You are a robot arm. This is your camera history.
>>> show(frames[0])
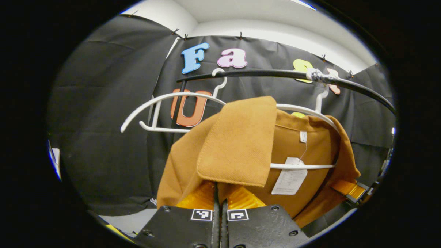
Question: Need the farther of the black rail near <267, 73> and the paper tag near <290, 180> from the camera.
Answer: The black rail is more distant.

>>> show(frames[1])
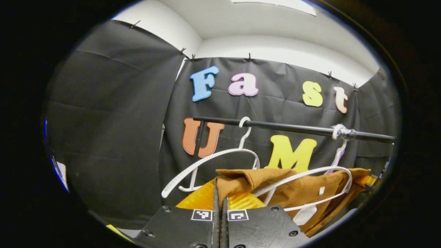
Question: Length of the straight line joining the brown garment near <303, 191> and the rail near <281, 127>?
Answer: They're about 14.5 centimetres apart.

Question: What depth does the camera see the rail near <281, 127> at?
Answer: Maybe 20.7 centimetres.

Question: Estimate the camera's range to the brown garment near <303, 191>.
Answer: Around 12.1 centimetres.

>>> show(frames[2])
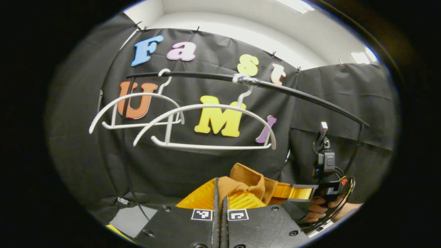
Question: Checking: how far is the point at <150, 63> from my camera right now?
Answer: About 61.1 centimetres from the camera.

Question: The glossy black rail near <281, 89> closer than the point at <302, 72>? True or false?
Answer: True.

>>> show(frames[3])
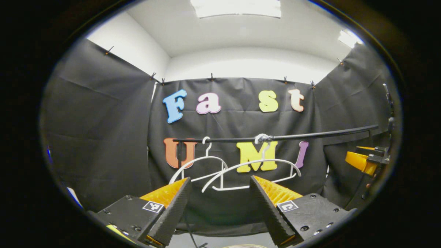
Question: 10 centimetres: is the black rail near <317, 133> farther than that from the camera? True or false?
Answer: True.

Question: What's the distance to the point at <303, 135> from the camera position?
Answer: Its depth is about 24.6 centimetres.

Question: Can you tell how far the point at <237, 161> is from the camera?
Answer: Roughly 81.3 centimetres from the viewpoint.

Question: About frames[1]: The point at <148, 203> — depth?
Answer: The camera is 59.0 centimetres from the point at <148, 203>.

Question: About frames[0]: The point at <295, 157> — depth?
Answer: Its depth is about 12.9 centimetres.

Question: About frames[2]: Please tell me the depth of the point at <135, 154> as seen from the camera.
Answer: Its depth is about 63.9 centimetres.

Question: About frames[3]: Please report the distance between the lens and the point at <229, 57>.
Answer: The depth is 176.9 centimetres.

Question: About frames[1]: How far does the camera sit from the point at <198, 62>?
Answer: 95.5 centimetres or so.

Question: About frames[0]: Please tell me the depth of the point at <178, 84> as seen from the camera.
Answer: It's roughly 78.0 centimetres from the lens.

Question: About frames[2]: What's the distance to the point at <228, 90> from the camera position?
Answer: Maybe 79.0 centimetres.

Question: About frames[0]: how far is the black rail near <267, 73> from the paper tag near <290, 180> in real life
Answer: It's about 20.5 centimetres.

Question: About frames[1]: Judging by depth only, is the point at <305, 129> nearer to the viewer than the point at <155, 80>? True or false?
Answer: True.

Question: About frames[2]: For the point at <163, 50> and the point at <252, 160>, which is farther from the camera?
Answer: Probably the point at <252, 160>.

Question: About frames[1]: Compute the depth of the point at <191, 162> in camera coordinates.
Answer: Around 75.0 centimetres.

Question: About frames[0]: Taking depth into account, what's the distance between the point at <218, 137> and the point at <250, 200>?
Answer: I get 6.9 centimetres.

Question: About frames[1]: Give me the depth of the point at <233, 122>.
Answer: I'd estimate 28.2 centimetres.

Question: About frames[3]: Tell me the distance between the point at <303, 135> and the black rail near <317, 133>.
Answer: The distance is about 4.4 centimetres.

